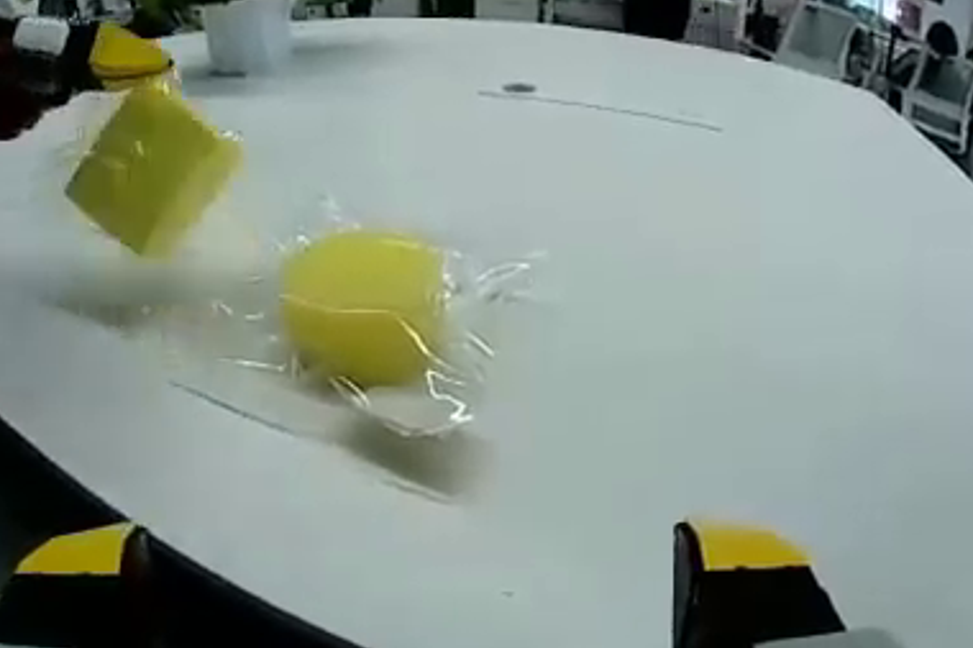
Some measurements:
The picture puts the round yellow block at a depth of 220 millimeters.
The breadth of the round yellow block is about 70 millimeters.
